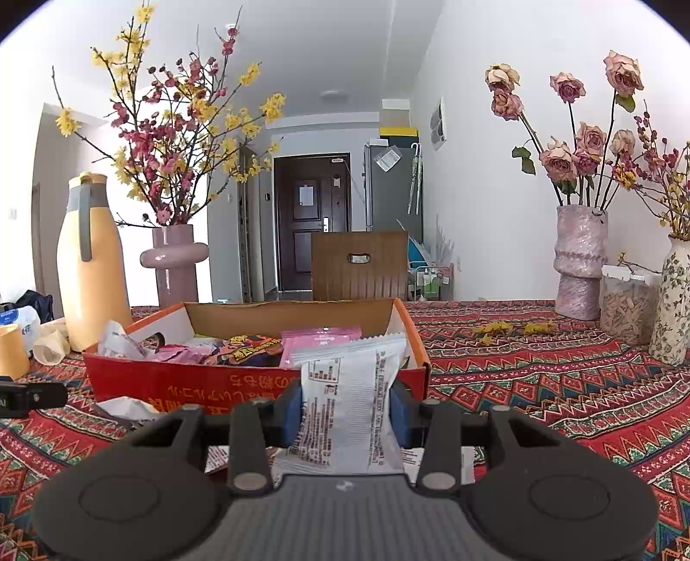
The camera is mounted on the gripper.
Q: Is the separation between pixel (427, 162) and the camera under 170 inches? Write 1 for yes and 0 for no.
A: 1
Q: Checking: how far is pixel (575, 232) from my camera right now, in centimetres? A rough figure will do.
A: 51
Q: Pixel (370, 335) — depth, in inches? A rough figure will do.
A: 17
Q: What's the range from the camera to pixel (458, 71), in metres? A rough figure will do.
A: 1.43
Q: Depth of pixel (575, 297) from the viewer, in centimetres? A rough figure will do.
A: 54
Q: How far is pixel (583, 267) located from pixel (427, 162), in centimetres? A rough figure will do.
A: 241
